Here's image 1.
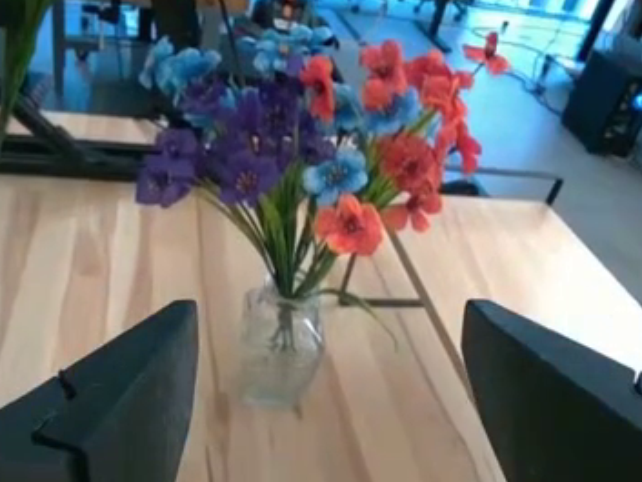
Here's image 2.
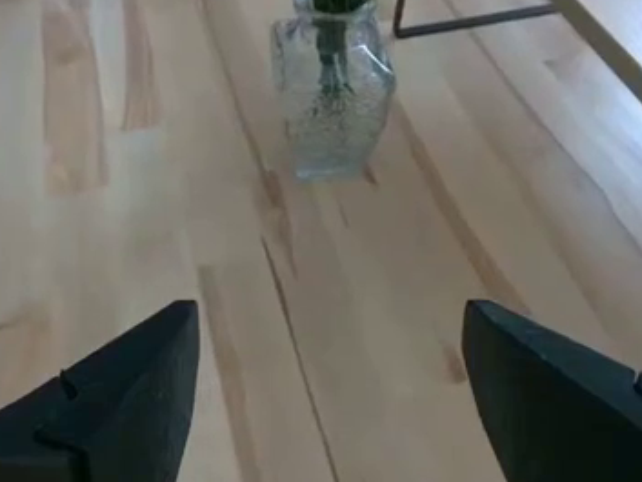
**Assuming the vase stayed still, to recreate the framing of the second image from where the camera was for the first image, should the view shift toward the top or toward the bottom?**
toward the bottom

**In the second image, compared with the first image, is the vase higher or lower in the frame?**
higher

